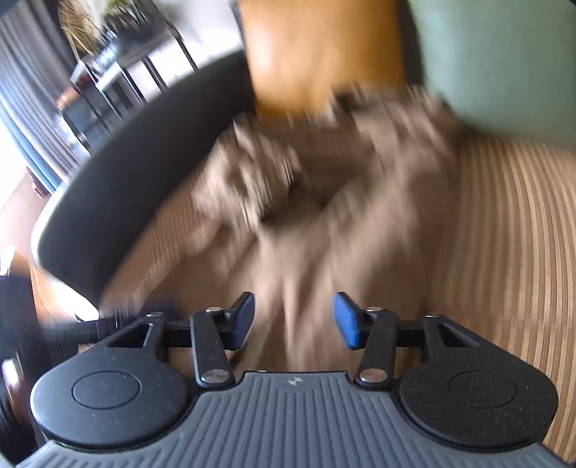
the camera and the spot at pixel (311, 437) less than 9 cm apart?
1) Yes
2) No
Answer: 1
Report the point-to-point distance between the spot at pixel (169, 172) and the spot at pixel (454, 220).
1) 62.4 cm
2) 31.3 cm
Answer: 1
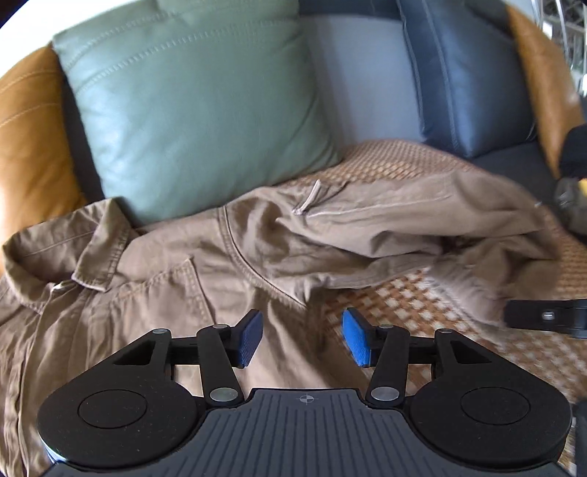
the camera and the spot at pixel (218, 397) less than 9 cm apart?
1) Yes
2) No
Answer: 1
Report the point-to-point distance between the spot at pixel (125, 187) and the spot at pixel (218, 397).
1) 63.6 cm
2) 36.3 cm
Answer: 2
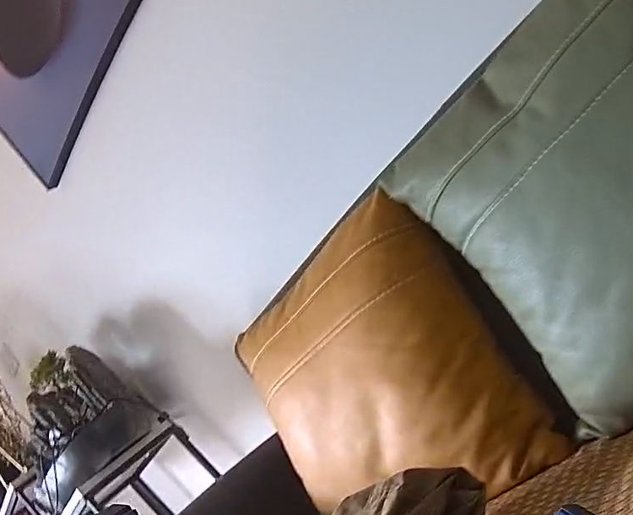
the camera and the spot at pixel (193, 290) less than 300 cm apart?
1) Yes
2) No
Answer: 1
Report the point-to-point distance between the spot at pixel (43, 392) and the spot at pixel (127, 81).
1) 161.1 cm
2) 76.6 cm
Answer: 2
